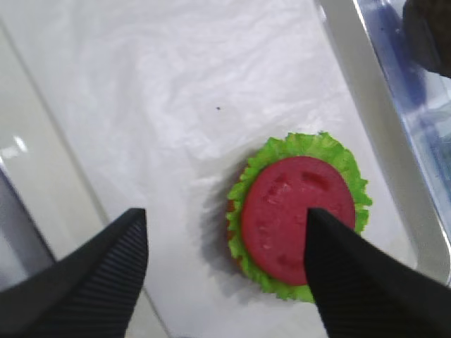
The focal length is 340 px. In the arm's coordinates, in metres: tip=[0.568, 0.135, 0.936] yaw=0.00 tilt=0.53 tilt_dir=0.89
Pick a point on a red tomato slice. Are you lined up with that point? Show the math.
Red tomato slice: pixel (296, 211)
Where the gripper would land: (166, 201)
Error right in the picture: about 0.080 m
Error up in the picture: about -0.008 m
Picture right, in the arm's axes = (cos(yaw), sin(yaw)) = (cos(0.00), sin(0.00)) = (1.000, 0.000)
Picture up, in the arm's axes = (-sin(yaw), cos(yaw)) = (0.000, 1.000)
Move = error right * picture right + error up * picture up = 0.080 * (1.000, 0.000) + (-0.008) * (0.000, 1.000) = (0.080, -0.008) m
Target = tip + move = (0.568, 0.135) + (0.080, -0.008) = (0.648, 0.127) m
Length of the move = sqrt(0.080^2 + (-0.008)^2) = 0.080 m
Lined up (within 0.02 m)? 0.080 >= 0.02, so no
